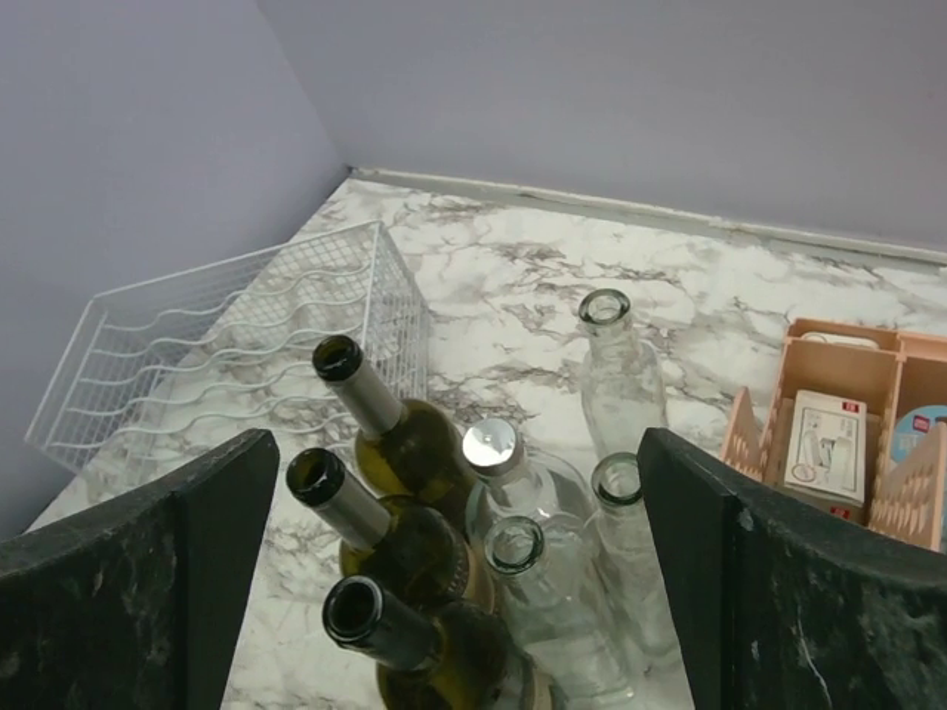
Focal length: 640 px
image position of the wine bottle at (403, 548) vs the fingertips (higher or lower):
lower
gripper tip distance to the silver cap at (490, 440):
22.1 centimeters
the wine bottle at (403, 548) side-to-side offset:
4.1 centimeters left
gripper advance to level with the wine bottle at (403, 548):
7.6 centimeters
